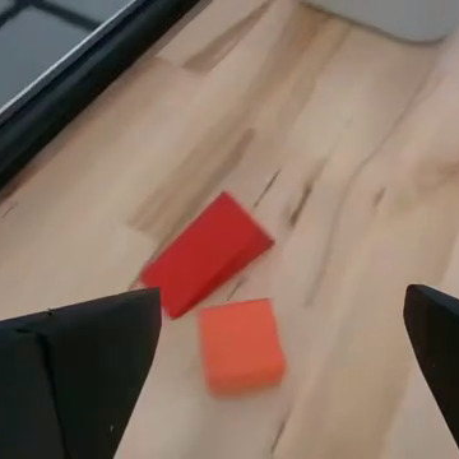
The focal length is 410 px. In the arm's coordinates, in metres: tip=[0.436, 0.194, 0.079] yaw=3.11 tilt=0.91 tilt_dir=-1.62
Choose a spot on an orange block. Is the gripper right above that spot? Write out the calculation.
Orange block: at (241, 344)
Spot straight below the gripper: (270, 358)
Gap right in the image ≈ -0.011 m
Gap up in the image ≈ 0.005 m
Image right, in the arm's axes = (cos(yaw), sin(yaw)) = (cos(3.11), sin(3.11)) = (-1.000, 0.032)
Image up, in the arm's axes = (-sin(yaw), cos(yaw)) = (-0.032, -1.000)
Move = gap right × image right + gap up × image up = -0.011 × (-1.000, 0.032) + 0.005 × (-0.032, -1.000) = (0.011, -0.005) m
Target = tip + move = (0.436, 0.194) + (0.011, -0.005) = (0.447, 0.189) m
Distance to move = √(0.011² + (-0.005)²) = 0.012 m
Lined up (within 0.02 m)? 0.012 < 0.02, so yes
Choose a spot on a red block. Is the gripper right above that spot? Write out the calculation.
Red block: at (204, 253)
Spot straight below the gripper: (270, 358)
Gap right in the image ≈ -0.029 m
Gap up in the image ≈ 0.054 m
Image right, in the arm's axes = (cos(yaw), sin(yaw)) = (cos(3.11), sin(3.11)) = (-1.000, 0.032)
Image up, in the arm's axes = (-sin(yaw), cos(yaw)) = (-0.032, -1.000)
Move = gap right × image right + gap up × image up = -0.029 × (-1.000, 0.032) + 0.054 × (-0.032, -1.000) = (0.027, -0.055) m
Target = tip + move = (0.436, 0.194) + (0.027, -0.055) = (0.463, 0.139) m
Distance to move = √(0.027² + (-0.055)²) = 0.061 m
Lined up (within 0.02 m)? 0.061 ≥ 0.02, so no
